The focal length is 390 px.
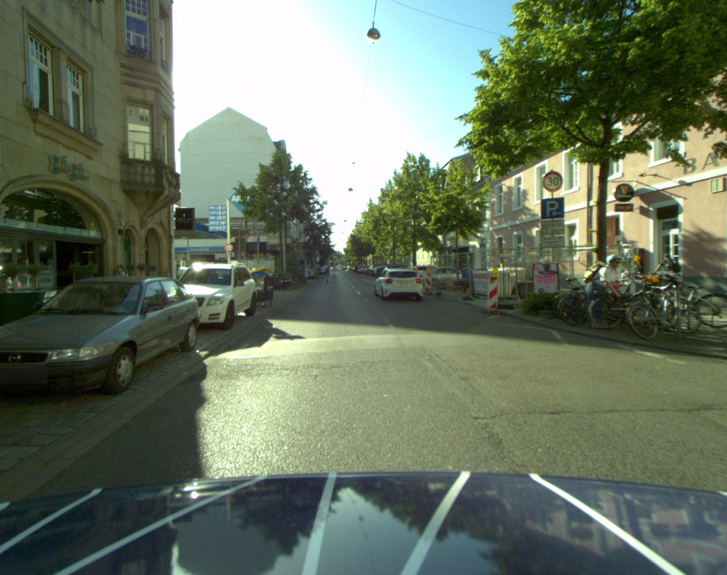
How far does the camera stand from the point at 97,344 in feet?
14.3

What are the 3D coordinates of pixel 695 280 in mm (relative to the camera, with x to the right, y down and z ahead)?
(11346, -268, 14498)

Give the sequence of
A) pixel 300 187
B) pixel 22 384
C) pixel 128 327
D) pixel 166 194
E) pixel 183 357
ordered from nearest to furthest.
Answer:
pixel 22 384 → pixel 128 327 → pixel 183 357 → pixel 166 194 → pixel 300 187

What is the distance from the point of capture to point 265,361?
282 inches

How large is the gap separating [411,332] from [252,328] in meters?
4.57

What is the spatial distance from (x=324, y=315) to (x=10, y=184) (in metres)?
8.85

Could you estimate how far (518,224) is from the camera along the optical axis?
90.1 ft

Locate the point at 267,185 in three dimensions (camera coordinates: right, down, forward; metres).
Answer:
(-6.46, -6.68, 25.26)

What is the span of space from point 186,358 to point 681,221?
55.8ft

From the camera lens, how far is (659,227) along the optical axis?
16101 mm

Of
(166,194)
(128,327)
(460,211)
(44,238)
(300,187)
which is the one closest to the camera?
(128,327)

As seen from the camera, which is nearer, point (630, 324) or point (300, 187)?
point (630, 324)

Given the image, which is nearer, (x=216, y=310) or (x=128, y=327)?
(x=128, y=327)

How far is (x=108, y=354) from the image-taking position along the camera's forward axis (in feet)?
14.4

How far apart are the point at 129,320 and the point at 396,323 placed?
259 inches

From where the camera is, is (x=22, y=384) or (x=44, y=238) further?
(x=44, y=238)

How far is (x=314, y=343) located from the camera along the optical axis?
861cm

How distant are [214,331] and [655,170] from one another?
56.5 feet

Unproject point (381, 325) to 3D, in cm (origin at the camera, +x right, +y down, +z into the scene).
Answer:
(44, 99, 1042)

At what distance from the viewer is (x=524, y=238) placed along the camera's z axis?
2665cm

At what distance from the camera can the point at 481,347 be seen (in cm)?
773

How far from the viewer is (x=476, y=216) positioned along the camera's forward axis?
22.5m

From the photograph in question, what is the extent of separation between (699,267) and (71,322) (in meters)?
18.2
